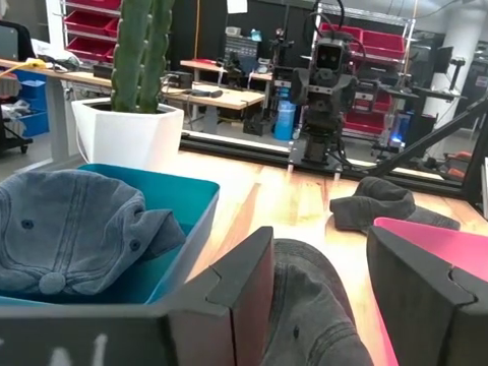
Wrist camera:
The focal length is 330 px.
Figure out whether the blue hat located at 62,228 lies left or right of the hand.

Left

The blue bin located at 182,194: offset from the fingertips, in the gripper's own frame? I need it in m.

Left by 0.162m, down by 0.109m and forward by 0.322m

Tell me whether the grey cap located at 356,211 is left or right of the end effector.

Right

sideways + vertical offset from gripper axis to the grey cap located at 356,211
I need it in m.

Right by 0.092m and down by 0.167m

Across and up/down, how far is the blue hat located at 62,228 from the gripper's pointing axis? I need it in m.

Left by 0.220m and down by 0.082m

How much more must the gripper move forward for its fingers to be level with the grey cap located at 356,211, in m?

Roughly 0.393m

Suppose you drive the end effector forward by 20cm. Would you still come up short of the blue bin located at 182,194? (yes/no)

Yes

